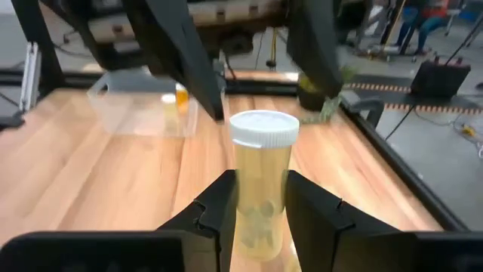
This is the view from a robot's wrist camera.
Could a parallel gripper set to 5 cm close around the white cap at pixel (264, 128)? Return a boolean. True
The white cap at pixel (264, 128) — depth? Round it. That's 9 cm.
